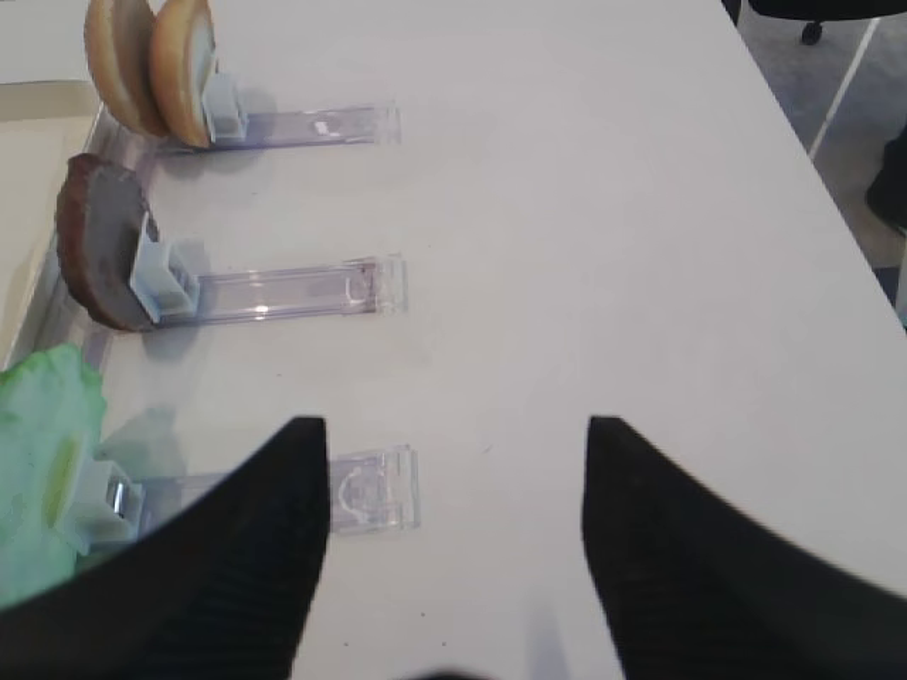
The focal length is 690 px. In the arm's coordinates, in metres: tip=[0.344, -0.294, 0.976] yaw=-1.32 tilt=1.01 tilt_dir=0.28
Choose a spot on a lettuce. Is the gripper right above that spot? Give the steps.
Lettuce: at (44, 468)
Spot straight below the gripper: (472, 670)
Offset right in the image ≈ -0.168 m
Offset up in the image ≈ 0.064 m
Image right, in the arm's axes = (cos(yaw), sin(yaw)) = (cos(-1.32), sin(-1.32)) = (0.248, -0.969)
Image up, in the arm's axes = (-sin(yaw), cos(yaw)) = (0.969, 0.248)
Move = offset right × image right + offset up × image up = -0.168 × (0.248, -0.969) + 0.064 × (0.969, 0.248) = (0.020, 0.179) m
New position = tip + move = (0.344, -0.294) + (0.020, 0.179) = (0.364, -0.115) m
Distance to move = √(0.020² + 0.179²) = 0.180 m
Lined up (within 0.02 m)? 0.180 ≥ 0.02, so no
